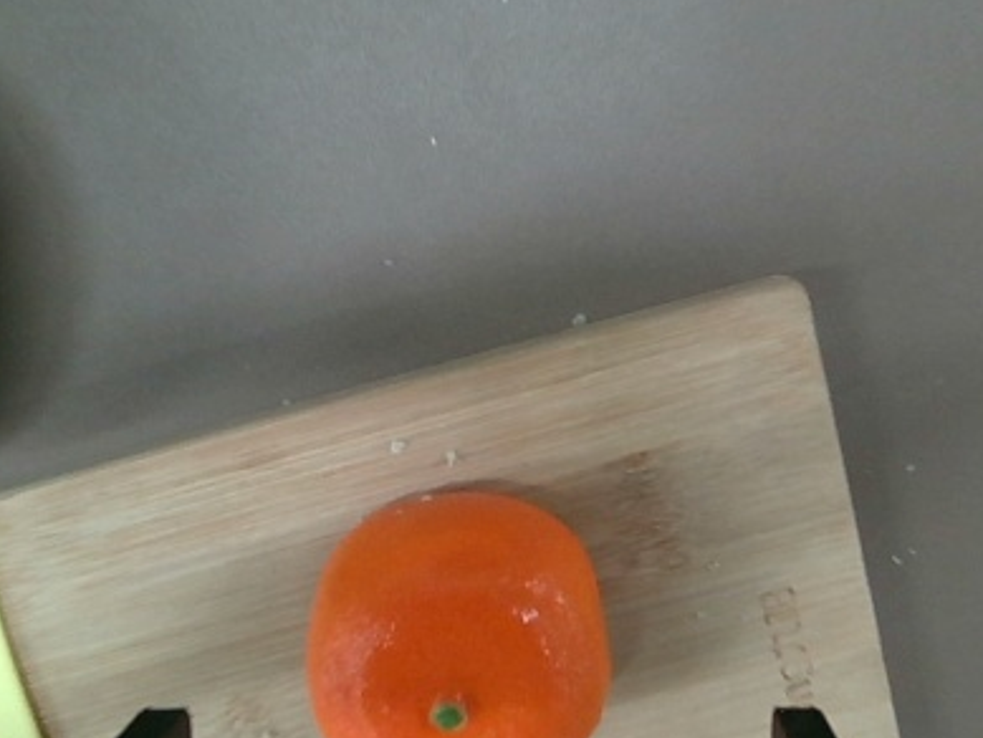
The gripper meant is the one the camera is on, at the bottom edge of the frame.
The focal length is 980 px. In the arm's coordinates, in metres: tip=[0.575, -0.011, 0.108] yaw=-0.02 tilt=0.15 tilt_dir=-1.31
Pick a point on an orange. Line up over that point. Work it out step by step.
Orange: at (456, 628)
Going straight down, the gripper lands at: (489, 586)
Gap right in the image ≈ -0.007 m
Gap up in the image ≈ -0.007 m
Image right, in the arm's axes = (cos(yaw), sin(yaw)) = (cos(-0.02), sin(-0.02)) = (1.000, -0.020)
Image up, in the arm's axes = (-sin(yaw), cos(yaw)) = (0.020, 1.000)
Move = gap right * image right + gap up * image up = -0.007 * (1.000, -0.020) + (-0.007) * (0.020, 1.000) = (-0.007, -0.007) m
Goal = tip + move = (0.575, -0.011) + (-0.007, -0.007) = (0.568, -0.018) m
Length of the move = sqrt((-0.007)^2 + (-0.007)^2) = 0.010 m
Lined up before the move (within 0.02 m)? 0.010 < 0.02, so yes
